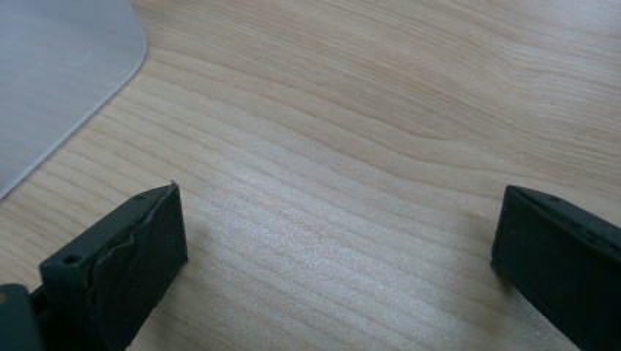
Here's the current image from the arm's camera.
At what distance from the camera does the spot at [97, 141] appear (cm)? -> 11.5cm
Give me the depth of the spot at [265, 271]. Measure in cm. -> 9.5cm
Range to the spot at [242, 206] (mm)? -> 105mm
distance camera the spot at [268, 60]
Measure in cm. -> 13.4cm
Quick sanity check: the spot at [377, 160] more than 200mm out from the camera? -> no
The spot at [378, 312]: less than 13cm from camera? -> yes
